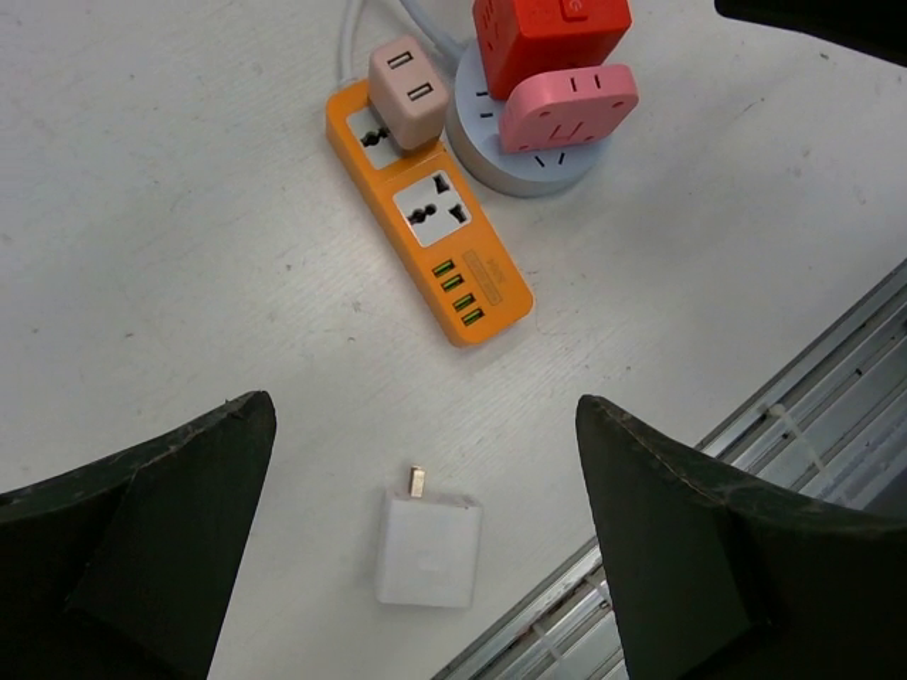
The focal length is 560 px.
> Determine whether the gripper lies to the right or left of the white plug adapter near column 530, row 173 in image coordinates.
Left.
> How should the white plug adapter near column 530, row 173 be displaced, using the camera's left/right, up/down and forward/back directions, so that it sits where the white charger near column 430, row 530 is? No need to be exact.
Left by 6 cm, down by 20 cm, back by 2 cm.
